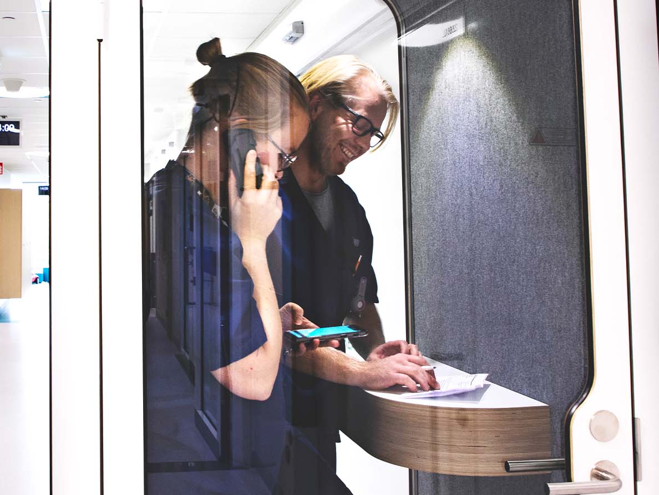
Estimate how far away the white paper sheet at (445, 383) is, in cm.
127.4
